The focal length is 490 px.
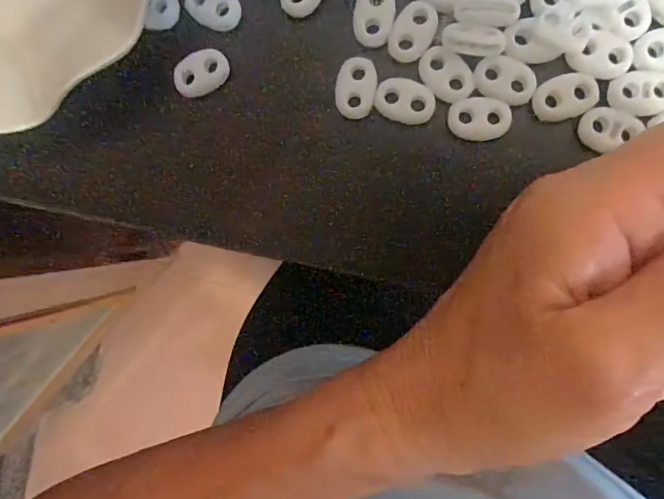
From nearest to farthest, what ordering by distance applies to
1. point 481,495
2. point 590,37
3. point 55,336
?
point 590,37
point 481,495
point 55,336

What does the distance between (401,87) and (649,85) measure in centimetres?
8.6

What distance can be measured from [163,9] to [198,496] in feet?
0.632

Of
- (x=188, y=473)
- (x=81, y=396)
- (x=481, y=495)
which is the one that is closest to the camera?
(x=188, y=473)

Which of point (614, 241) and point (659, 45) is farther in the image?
point (659, 45)

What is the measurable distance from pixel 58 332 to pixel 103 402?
0.946ft

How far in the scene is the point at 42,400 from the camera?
1014mm

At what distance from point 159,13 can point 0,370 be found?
72.3 cm

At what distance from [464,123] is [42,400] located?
111.8 centimetres

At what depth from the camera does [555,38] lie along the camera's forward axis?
0.171 m

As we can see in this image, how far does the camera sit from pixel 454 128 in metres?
0.182

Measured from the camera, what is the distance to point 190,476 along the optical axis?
0.645ft

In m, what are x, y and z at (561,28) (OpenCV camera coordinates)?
(0.080, -0.077, 0.170)

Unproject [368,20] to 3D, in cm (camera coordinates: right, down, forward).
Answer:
(1.4, -8.5, 18.2)

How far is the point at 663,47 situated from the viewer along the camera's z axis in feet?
0.556

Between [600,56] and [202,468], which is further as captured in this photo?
[202,468]

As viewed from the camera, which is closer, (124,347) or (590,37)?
(590,37)

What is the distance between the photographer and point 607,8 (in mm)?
170

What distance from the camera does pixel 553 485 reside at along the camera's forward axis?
242 millimetres

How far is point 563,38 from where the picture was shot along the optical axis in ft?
0.560

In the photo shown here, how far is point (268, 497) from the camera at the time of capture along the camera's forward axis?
20.5 centimetres

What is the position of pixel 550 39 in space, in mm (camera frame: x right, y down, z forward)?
(77, -74, 171)

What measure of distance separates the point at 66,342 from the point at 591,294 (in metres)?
0.881
